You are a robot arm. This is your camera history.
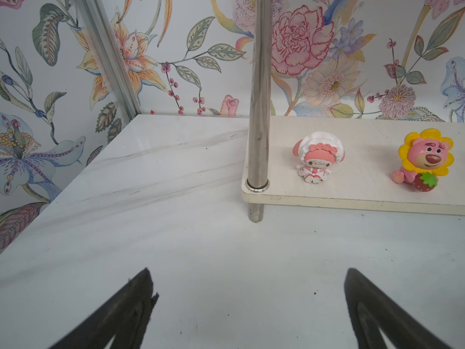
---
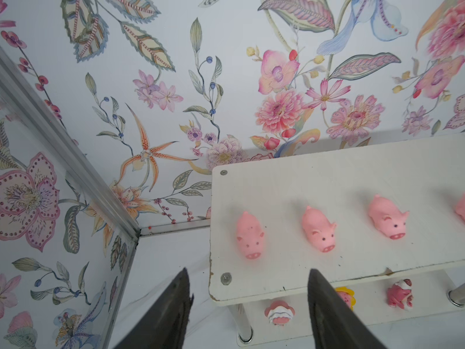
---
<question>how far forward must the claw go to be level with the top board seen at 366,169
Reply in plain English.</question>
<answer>Looking down the gripper's axis, the fingertips are behind the top board seen at 366,169 by 21.8 cm.</answer>
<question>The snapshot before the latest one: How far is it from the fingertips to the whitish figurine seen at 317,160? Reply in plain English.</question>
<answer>The whitish figurine seen at 317,160 is located 16.3 cm from the end effector's fingertips.</answer>
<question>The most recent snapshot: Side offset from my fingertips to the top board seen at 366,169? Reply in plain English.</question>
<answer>The left/right displacement of the top board seen at 366,169 relative to the tool tip is 18.8 cm right.</answer>
